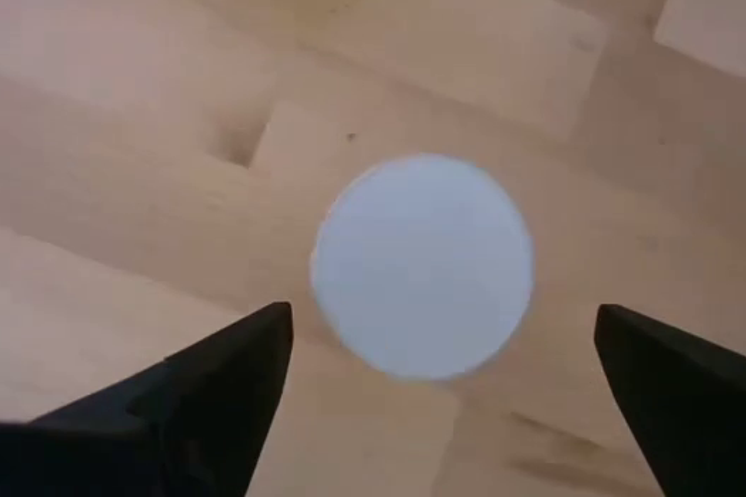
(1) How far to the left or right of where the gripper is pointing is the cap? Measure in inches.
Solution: left 0.3
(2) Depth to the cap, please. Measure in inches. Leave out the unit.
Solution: 3.5
